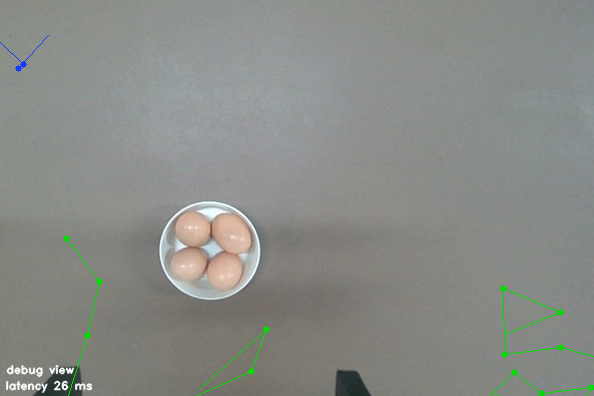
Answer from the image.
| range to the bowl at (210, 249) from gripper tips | 15.1 in. |
